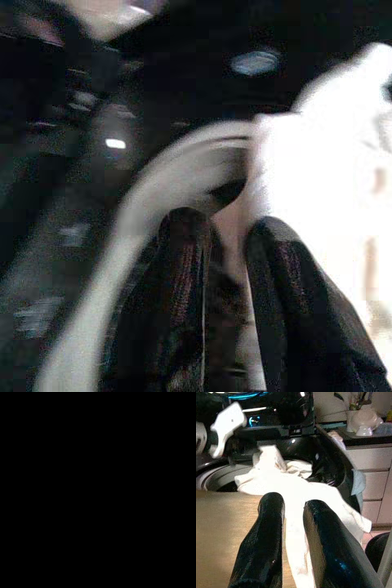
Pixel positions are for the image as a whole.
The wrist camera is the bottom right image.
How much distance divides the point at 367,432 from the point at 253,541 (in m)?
1.288

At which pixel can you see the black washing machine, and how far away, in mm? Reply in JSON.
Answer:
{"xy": [207, 471], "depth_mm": 716}

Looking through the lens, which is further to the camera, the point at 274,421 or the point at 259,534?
the point at 274,421

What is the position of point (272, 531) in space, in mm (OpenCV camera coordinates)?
(-9, 16, 66)

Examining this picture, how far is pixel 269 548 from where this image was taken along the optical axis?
6.0 centimetres

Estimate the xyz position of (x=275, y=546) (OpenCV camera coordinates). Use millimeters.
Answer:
(-7, 20, 62)

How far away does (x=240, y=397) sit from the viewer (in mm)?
600

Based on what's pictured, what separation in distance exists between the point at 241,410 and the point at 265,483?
14.5cm

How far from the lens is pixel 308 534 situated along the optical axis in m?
0.087

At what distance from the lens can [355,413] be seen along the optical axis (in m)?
1.273

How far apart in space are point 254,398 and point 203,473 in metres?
0.361

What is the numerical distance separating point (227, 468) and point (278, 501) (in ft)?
2.548

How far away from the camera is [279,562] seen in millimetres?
60

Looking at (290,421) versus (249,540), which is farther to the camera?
(290,421)

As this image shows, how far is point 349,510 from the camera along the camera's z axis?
0.282 m

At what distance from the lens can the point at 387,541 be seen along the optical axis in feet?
1.450

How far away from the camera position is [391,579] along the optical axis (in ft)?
1.471

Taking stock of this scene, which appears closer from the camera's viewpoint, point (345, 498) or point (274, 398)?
point (345, 498)
